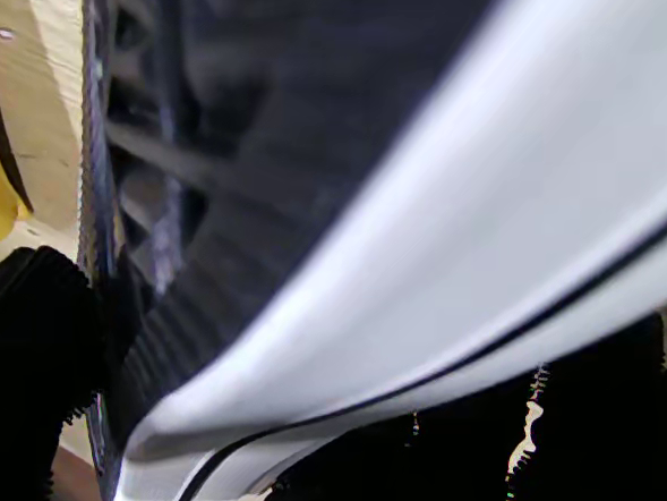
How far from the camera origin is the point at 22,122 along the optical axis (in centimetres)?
17.7

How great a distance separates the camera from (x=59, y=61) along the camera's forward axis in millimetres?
152

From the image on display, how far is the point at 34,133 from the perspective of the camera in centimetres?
17.7

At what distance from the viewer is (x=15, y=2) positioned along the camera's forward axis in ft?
0.478
